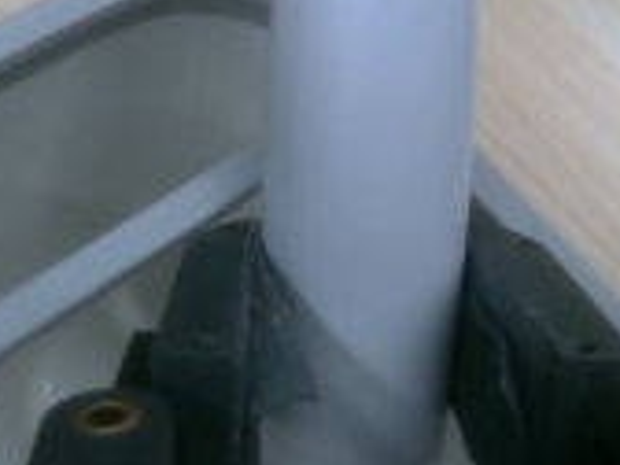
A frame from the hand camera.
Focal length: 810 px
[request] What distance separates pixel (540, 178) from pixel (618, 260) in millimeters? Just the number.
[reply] 32
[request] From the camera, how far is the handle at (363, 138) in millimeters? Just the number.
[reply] 85
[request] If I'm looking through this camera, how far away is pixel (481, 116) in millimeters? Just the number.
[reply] 253
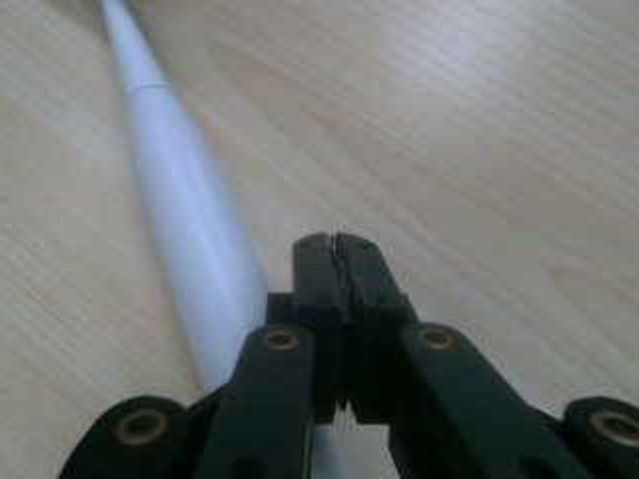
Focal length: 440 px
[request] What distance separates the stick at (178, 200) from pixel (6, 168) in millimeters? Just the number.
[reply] 62
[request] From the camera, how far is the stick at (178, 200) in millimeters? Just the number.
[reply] 125
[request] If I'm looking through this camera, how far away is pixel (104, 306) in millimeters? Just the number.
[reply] 123
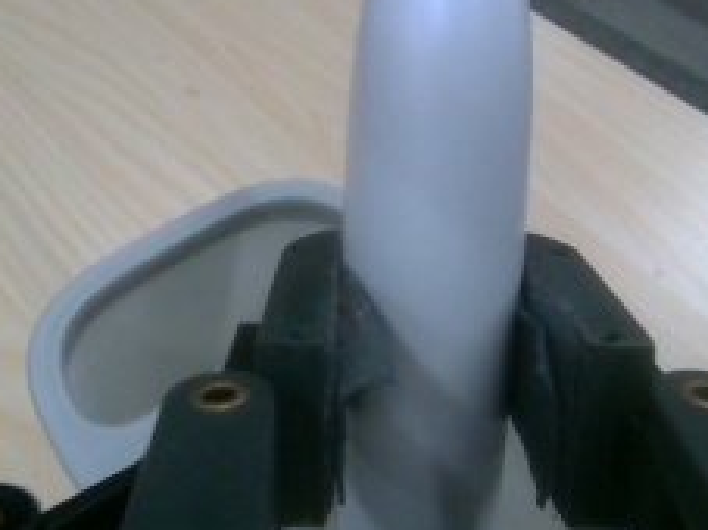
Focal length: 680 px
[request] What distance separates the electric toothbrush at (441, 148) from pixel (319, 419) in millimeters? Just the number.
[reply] 35
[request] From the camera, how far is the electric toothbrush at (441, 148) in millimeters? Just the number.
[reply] 83
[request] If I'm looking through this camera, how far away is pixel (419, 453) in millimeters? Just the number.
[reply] 92
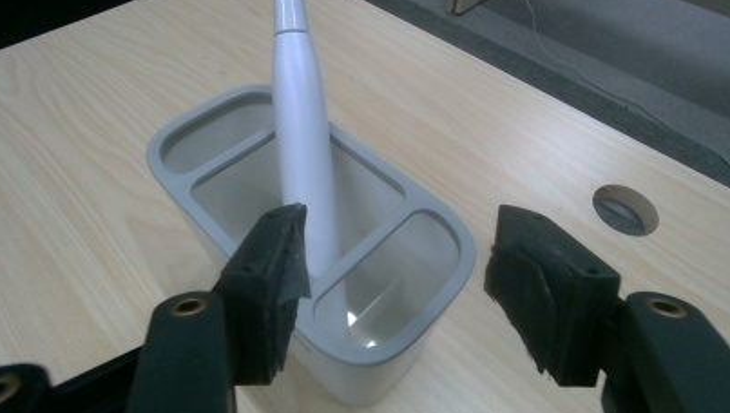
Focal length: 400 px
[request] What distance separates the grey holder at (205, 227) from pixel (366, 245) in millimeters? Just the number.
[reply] 64
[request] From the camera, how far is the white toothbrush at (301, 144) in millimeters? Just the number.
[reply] 170
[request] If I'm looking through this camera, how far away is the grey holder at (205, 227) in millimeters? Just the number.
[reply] 154
